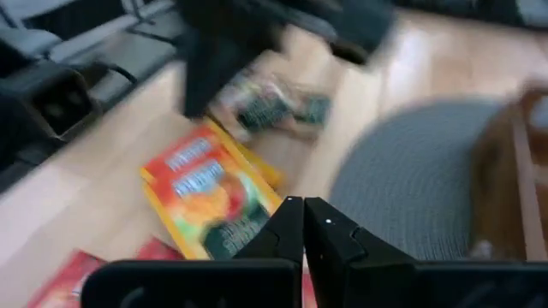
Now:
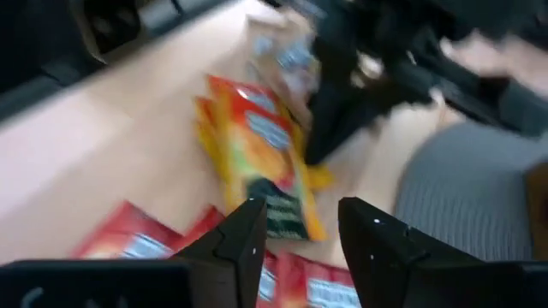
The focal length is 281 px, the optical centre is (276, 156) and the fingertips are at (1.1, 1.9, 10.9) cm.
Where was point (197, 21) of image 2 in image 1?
[146, 84]
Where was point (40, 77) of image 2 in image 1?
[14, 162]
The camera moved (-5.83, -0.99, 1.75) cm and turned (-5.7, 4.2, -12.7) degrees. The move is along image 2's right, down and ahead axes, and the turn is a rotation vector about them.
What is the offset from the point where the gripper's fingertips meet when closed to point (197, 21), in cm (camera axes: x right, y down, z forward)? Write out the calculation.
In image 1: (146, 84)
Lens distortion: small
Without the rotation = (146, 84) rotated by (5.7, -4.2, 12.7) degrees = (139, 19)
Shift in x = 139 - 197 = -58 px
Pixels from centre = 139 - 276 = -137 px
Depth = (focal length * move right - pixels from centre * move ahead) / shift = (281 * (-5.83) - (-137) * 1.75) / (-58) = (-1638.23 - (-239.75)) / (-58) = -1398.48 / (-58) = 24.1 cm
Right of the camera ~ -6.9 cm
Down from the camera ~ -11.7 cm
From the fingertips = (right, down, depth) - fingertips = (-6.9, -11.7, 24.1) - (1.1, 1.9, 10.9) = (-8.0, -13.6, 13.2) cm
Between the fingers? no
